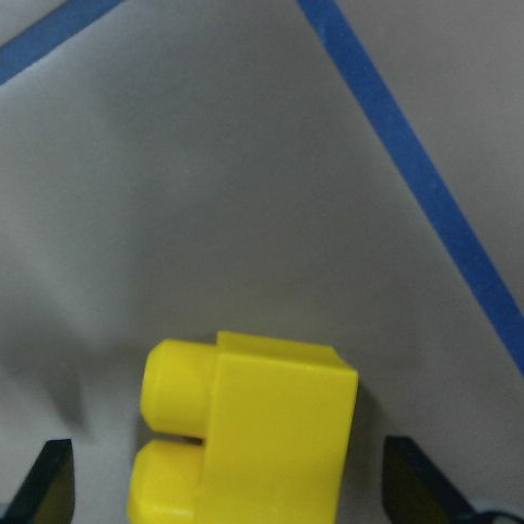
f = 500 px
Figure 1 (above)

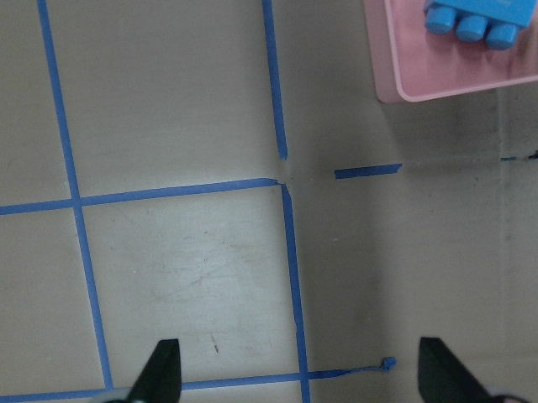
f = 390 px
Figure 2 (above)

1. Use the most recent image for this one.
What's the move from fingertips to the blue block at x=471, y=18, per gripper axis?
15.7 centimeters right; 19.6 centimeters up; 18.8 centimeters forward
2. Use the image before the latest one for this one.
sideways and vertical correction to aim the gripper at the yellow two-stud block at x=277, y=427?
0.9 centimeters right; 2.0 centimeters up
